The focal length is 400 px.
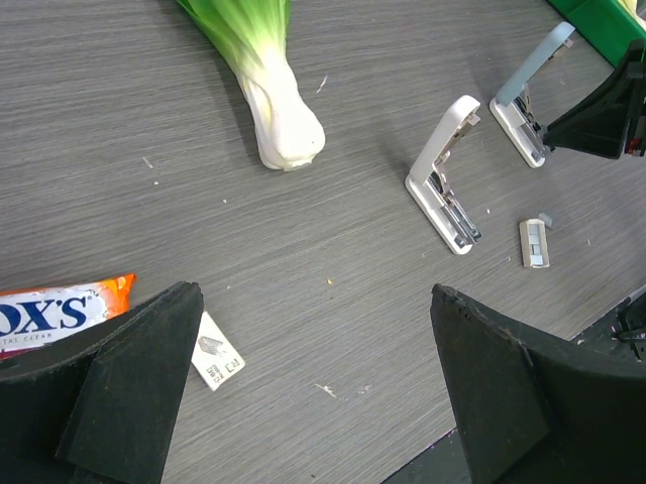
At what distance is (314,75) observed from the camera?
15.49 inches

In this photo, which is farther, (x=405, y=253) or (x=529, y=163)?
(x=529, y=163)

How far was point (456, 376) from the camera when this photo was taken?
0.398 feet

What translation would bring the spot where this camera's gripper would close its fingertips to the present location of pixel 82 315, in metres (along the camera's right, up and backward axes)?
(-0.155, -0.028, -0.108)

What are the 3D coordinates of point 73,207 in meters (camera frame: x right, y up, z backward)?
(-0.185, 0.027, -0.290)

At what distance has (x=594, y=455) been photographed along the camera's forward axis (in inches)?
2.54

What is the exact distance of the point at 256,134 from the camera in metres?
0.331

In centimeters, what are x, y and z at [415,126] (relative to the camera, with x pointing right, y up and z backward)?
(10.1, 13.0, -43.8)

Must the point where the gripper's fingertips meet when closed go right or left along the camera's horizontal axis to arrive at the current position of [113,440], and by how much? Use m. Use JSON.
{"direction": "left", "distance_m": 0.043}

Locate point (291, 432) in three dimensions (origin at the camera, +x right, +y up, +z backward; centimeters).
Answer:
(-2.8, -15.8, -33.1)

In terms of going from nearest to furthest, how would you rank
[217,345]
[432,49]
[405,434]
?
1. [217,345]
2. [405,434]
3. [432,49]

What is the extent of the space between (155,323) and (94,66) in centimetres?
29.3

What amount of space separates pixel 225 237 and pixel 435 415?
26.9 centimetres

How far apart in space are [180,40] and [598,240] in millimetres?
573

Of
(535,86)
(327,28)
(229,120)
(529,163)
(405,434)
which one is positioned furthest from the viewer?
(535,86)

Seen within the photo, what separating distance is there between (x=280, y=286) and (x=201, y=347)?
3.30 inches

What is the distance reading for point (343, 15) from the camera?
0.420 m

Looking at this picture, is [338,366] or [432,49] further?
[432,49]

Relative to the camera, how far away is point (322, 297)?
1.185ft

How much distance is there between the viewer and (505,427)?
0.297 ft

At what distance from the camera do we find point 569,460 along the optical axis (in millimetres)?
70

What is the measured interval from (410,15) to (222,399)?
0.457m

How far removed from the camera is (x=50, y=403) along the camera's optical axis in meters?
0.066

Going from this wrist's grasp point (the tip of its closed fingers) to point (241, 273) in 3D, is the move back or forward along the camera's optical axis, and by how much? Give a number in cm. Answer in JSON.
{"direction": "forward", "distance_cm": 18.5}

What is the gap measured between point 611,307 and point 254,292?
0.496 metres

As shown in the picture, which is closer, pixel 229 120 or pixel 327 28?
pixel 229 120

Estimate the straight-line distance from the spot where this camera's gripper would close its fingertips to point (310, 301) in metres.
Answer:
0.209
